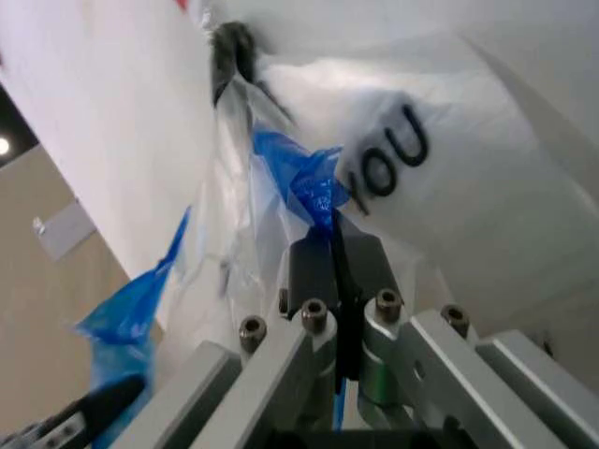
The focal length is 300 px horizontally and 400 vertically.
If you measured from the camera, would point (x=311, y=53) or point (x=583, y=22) be closer? Tell me briefly.
It looks like point (x=583, y=22) is nearer.
